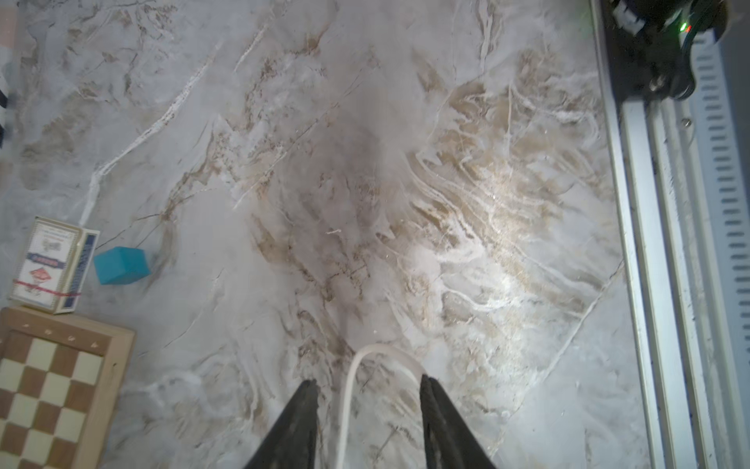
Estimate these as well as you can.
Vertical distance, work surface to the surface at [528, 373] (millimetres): 0
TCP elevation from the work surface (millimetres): 187
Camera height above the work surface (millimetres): 288
